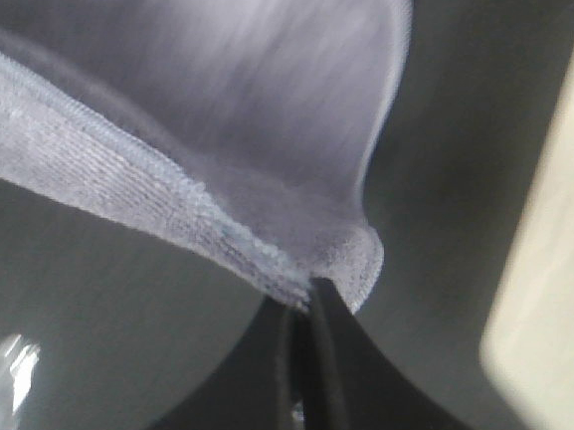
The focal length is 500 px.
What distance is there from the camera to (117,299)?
356 millimetres

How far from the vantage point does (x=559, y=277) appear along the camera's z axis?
1.156 ft

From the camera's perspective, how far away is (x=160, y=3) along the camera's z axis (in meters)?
0.335

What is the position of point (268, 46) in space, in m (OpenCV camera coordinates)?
(-0.013, -0.118, 0.342)

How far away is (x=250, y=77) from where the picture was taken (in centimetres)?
34.4

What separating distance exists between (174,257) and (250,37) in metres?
0.162

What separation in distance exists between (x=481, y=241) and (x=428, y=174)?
0.060m

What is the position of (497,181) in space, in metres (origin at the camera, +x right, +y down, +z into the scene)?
(0.149, -0.024, 0.349)

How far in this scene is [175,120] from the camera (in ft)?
1.128

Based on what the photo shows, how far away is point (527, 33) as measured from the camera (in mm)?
344

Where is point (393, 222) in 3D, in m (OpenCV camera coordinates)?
(0.075, 0.005, 0.351)

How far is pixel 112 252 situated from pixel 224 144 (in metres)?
0.108

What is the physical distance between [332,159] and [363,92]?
52 millimetres

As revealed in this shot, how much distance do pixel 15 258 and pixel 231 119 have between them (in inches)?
7.00

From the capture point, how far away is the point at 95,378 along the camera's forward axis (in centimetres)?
36.1

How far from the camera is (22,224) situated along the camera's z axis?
0.354 metres

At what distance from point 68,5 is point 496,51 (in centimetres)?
29.4

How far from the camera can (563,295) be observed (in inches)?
13.90
